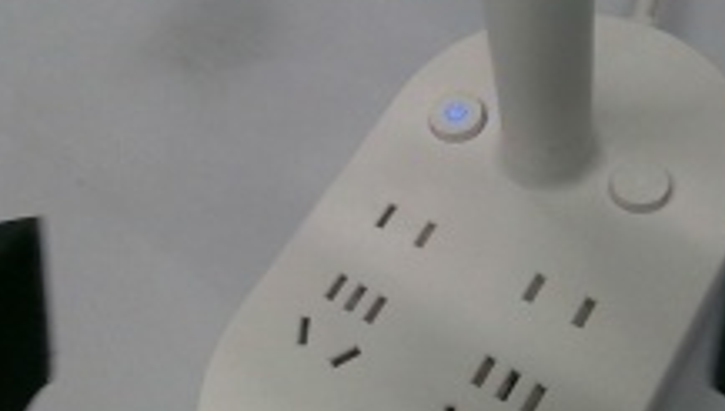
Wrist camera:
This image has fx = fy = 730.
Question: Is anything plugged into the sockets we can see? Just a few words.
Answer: No, they're all empty.

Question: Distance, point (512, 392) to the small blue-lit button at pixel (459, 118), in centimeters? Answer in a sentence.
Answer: The actual distance between point (512, 392) and the small blue-lit button at pixel (459, 118) is close to 7.6 centimetres.

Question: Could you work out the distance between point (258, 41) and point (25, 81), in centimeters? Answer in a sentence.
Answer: The real-world distance between point (258, 41) and point (25, 81) is approximately 11.3 centimetres.

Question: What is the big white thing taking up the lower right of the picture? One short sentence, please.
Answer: It is a white base with power outlets built into it.

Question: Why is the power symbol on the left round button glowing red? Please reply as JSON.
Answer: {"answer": "The power symbol isn't red; it is glowing blue."}

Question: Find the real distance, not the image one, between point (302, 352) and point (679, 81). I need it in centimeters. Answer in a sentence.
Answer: A string stretched from point (302, 352) to point (679, 81) would measure 12.3 centimetres.

